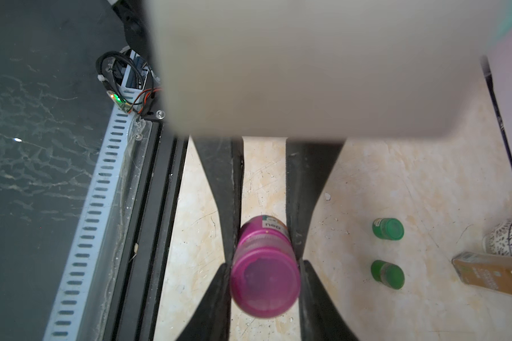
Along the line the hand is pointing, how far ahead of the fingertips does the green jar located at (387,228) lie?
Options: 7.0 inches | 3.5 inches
7.0 inches
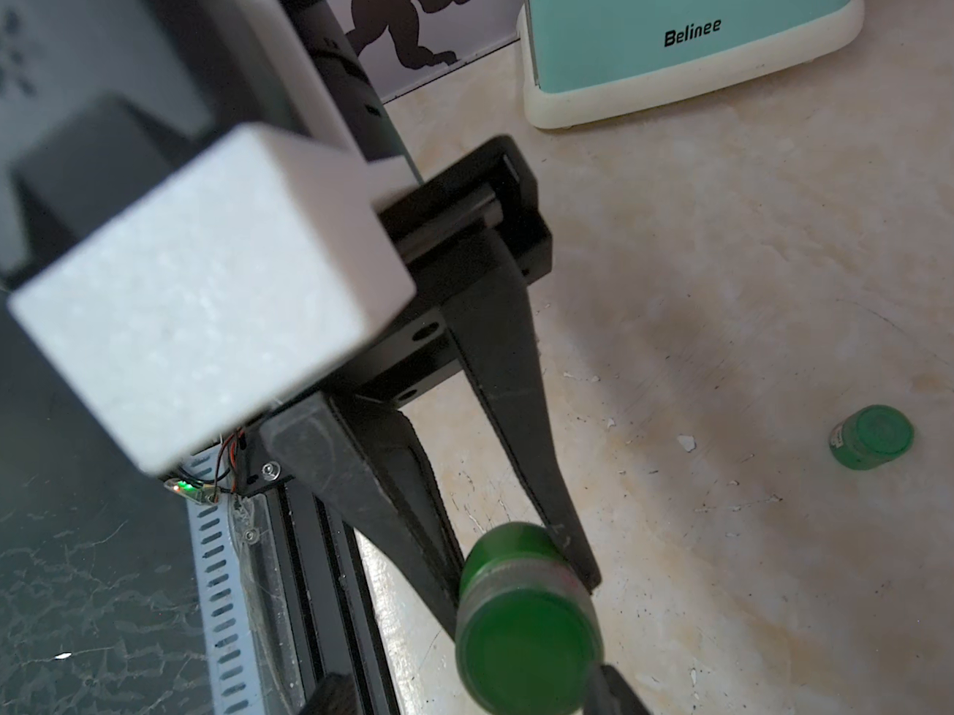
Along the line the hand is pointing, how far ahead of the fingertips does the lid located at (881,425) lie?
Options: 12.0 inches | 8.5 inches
8.5 inches
